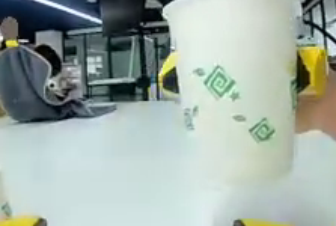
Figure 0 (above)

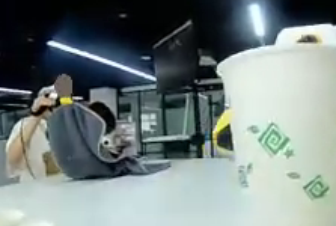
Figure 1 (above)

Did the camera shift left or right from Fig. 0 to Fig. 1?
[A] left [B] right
A
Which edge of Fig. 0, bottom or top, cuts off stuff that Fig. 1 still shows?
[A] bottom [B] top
B
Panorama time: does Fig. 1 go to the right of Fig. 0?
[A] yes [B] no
B
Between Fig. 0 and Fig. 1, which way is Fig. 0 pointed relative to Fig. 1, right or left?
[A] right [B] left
A
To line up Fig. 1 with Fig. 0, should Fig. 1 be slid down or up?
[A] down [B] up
B
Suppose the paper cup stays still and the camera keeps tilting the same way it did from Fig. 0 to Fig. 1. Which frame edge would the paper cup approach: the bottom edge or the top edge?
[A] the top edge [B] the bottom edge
B
